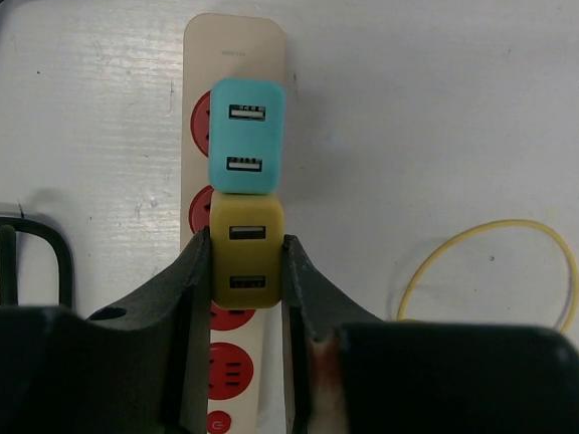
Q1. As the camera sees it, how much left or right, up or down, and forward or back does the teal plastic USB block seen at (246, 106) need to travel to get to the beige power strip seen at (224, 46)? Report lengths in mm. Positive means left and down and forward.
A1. [12, -35, 36]

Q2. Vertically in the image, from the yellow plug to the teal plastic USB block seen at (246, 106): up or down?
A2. up

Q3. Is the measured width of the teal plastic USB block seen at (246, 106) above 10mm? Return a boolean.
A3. true

